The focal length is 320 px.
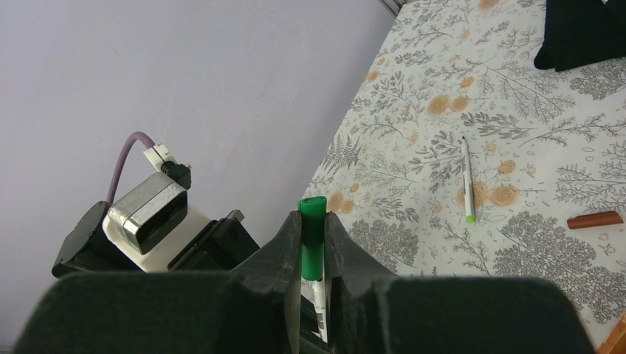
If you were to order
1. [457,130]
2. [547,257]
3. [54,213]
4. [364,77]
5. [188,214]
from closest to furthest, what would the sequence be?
1. [188,214]
2. [547,257]
3. [457,130]
4. [54,213]
5. [364,77]

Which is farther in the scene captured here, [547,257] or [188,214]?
[547,257]

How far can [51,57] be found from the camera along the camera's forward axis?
0.52 metres

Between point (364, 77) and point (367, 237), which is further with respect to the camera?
point (364, 77)

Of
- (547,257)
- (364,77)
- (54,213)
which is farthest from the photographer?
(364,77)

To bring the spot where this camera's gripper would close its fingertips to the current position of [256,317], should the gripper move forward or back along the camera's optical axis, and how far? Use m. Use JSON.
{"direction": "back", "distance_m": 0.101}

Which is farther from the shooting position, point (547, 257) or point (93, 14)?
point (93, 14)

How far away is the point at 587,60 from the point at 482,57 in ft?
0.51

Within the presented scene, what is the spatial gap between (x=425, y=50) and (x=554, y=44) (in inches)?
10.19

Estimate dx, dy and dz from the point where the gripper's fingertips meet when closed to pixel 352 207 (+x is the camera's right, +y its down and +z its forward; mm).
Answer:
(70, 33, 456)

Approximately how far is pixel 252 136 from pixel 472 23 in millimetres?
476

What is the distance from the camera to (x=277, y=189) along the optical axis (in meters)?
0.77

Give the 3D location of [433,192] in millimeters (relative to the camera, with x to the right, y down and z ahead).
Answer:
(178, 18, 482)

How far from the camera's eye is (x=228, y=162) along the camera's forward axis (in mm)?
699

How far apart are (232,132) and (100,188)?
272 millimetres

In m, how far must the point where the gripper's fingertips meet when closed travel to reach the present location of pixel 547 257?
0.32

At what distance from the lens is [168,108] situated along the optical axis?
61.6 centimetres

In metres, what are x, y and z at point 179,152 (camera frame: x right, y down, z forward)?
(-0.276, -0.058, 0.647)

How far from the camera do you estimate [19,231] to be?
21.99 inches

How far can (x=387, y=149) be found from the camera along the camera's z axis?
593 mm

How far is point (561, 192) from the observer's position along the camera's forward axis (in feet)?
1.16

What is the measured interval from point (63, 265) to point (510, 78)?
562 mm

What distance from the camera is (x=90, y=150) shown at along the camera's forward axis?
1.887 feet

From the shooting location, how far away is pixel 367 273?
7.9cm

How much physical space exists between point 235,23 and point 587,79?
0.58 meters

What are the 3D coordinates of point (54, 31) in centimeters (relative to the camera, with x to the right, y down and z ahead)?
(-41.9, -24.0, 50.9)

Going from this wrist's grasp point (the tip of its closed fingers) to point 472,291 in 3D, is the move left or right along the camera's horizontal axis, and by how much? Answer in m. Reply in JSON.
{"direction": "right", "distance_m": 0.017}
